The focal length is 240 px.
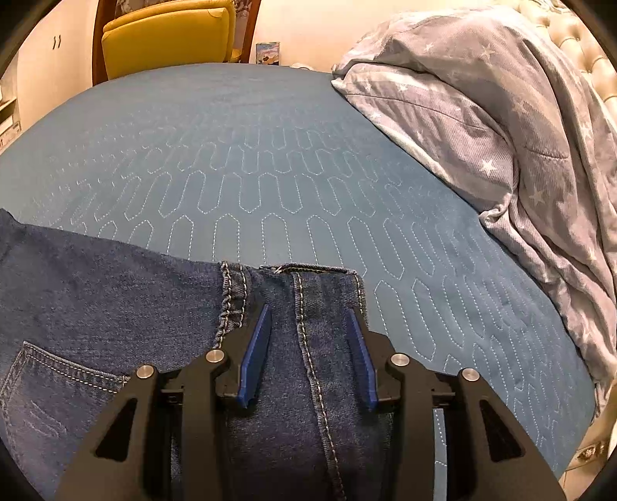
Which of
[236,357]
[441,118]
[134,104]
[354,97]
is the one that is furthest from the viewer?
[354,97]

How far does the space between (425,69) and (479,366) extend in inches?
20.57

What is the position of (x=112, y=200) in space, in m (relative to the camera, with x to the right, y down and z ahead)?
(-0.192, -0.050, 0.173)

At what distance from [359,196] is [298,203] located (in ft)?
0.24

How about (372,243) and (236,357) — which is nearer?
(236,357)

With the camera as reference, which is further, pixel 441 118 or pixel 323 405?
pixel 441 118

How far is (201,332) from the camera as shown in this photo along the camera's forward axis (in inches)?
4.16

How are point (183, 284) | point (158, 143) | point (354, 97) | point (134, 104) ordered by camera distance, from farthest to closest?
point (354, 97) > point (134, 104) > point (158, 143) > point (183, 284)

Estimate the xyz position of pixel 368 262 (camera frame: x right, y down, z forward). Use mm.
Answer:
(48, 10, 186)

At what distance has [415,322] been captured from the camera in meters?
0.16

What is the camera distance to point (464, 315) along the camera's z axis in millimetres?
171

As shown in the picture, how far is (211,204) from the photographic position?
19.3cm

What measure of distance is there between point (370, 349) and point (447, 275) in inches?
6.23

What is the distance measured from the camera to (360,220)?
0.722ft

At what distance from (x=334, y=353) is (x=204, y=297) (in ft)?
0.23

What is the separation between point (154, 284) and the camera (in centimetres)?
11.2

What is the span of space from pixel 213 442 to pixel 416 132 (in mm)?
489

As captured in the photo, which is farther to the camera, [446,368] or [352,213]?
[352,213]

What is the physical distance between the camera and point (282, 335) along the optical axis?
102 millimetres

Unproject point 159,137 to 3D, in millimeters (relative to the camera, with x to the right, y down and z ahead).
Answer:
(-213, -163, 266)

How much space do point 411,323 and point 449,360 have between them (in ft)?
0.14

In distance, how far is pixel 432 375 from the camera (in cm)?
6.7

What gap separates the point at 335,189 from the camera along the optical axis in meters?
0.25
